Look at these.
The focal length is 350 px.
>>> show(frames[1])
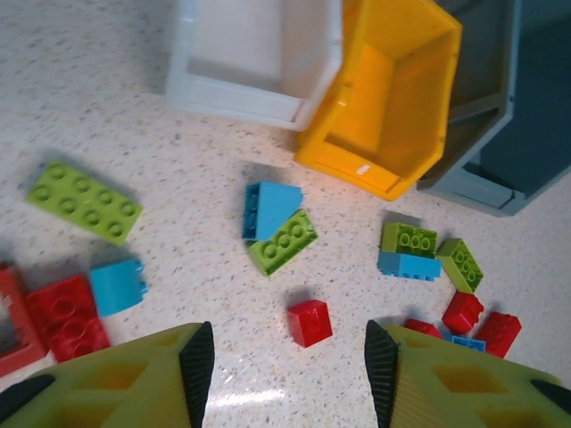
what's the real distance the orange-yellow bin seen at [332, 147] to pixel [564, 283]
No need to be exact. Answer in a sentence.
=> The orange-yellow bin seen at [332, 147] and pixel [564, 283] are 21 inches apart.
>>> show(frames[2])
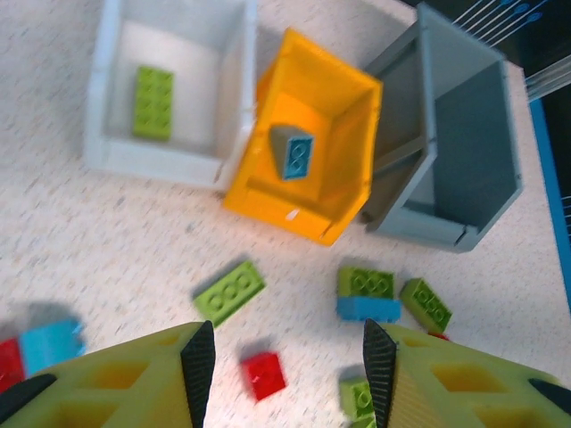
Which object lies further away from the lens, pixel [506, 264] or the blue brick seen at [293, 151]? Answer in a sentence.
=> Of pixel [506, 264] and the blue brick seen at [293, 151], the one farther from the camera is pixel [506, 264].
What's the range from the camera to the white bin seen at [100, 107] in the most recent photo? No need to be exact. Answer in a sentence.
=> In camera coordinates, the white bin seen at [100, 107] in the most recent photo has a depth of 10 inches.
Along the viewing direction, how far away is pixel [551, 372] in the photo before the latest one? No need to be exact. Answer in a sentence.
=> The z-distance from the camera to pixel [551, 372] in the photo before the latest one is 21 inches.
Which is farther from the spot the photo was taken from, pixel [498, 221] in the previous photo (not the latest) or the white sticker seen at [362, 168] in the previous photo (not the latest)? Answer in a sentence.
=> Ranking pixel [498, 221] in the previous photo (not the latest) and the white sticker seen at [362, 168] in the previous photo (not the latest) by depth, the farther comes out as pixel [498, 221] in the previous photo (not the latest).
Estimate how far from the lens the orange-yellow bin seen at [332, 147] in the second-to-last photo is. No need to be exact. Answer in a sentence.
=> The depth of the orange-yellow bin seen at [332, 147] in the second-to-last photo is 12 inches.
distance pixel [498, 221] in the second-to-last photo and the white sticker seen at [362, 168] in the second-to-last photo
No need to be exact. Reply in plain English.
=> Straight-line distance, pixel [498, 221] in the second-to-last photo to the white sticker seen at [362, 168] in the second-to-last photo: 12 inches.
